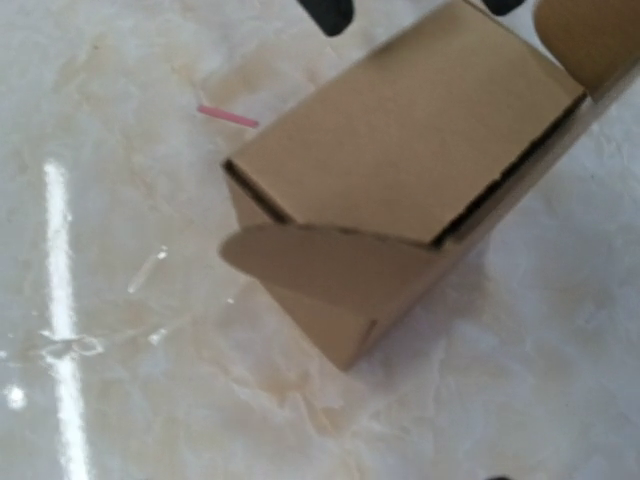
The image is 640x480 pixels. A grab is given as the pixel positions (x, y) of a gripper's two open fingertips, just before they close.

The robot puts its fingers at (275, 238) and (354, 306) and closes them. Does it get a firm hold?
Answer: No

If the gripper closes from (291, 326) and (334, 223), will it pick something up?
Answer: Yes

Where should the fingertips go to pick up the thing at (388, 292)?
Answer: [[265, 329], [369, 222]]

